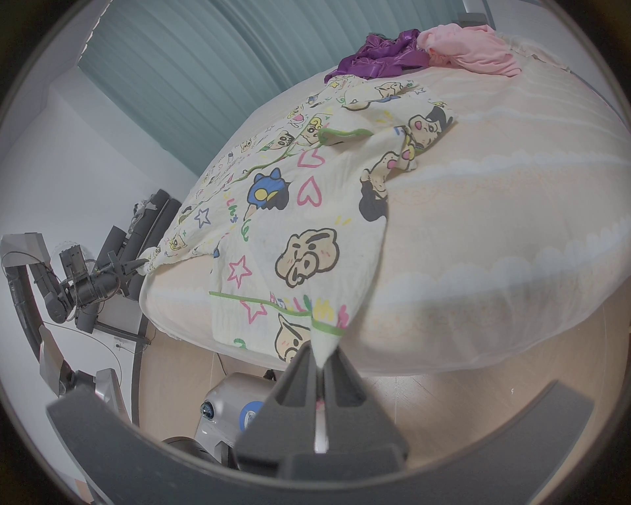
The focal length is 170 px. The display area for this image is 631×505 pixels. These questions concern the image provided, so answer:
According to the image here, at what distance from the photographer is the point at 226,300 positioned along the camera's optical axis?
13.3 cm

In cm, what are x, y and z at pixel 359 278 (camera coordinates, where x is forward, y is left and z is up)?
(8.0, -2.1, -1.2)

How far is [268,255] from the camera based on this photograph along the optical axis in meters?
0.116

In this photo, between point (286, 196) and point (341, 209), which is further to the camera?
point (286, 196)

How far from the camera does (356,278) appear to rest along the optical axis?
8.0 centimetres

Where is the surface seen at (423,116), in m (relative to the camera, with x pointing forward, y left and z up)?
(0.097, -0.085, 0.108)

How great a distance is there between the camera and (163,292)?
216 millimetres

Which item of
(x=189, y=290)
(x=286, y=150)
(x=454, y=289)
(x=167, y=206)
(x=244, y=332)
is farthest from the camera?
(x=167, y=206)

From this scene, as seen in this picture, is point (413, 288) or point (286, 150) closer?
point (413, 288)

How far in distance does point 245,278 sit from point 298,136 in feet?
0.669

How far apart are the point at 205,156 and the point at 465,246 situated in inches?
95.23

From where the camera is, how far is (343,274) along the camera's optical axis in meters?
0.084

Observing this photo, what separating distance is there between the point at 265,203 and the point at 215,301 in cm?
10.1

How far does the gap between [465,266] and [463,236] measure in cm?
1.7

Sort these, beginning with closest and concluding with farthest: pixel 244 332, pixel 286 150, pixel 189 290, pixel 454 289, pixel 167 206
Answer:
pixel 454 289 → pixel 244 332 → pixel 189 290 → pixel 286 150 → pixel 167 206

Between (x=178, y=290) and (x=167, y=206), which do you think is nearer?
(x=178, y=290)

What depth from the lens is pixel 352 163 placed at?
0.347 feet

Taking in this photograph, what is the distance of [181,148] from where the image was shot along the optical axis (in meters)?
1.495

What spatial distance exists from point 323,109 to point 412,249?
0.987 feet

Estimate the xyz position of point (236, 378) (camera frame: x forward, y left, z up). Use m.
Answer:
(0.320, 0.184, -0.294)

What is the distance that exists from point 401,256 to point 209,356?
3.253 ft

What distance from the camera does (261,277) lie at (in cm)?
11.7

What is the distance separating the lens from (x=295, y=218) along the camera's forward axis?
12.0cm
